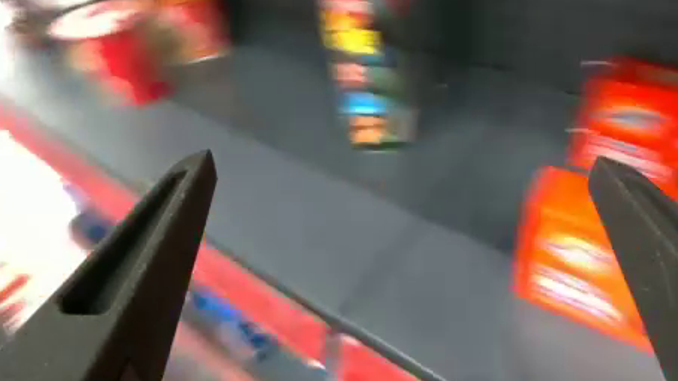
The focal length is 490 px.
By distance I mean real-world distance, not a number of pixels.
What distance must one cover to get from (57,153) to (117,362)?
1.951 ft

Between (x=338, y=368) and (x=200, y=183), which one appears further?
(x=338, y=368)

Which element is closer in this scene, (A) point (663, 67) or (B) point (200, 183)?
(B) point (200, 183)

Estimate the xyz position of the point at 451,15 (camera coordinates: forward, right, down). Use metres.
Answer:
(0.462, 0.109, -0.169)

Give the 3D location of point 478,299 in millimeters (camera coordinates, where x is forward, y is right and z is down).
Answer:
(361, 105, 82)

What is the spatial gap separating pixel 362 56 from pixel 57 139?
401 mm

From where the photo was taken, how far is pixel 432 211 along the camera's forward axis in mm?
428

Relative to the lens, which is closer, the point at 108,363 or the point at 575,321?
the point at 108,363

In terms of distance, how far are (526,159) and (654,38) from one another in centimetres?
14.3

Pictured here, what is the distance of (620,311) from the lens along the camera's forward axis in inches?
11.96

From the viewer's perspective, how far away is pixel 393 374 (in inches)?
13.57

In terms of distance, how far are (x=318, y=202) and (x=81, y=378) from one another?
1.275 ft

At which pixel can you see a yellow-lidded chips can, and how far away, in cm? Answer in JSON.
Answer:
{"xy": [362, 36], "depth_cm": 38.9}

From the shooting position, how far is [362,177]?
471mm

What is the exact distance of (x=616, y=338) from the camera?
322mm

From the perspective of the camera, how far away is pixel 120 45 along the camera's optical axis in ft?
1.77

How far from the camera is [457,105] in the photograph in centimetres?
51.7

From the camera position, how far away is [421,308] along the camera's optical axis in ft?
1.20
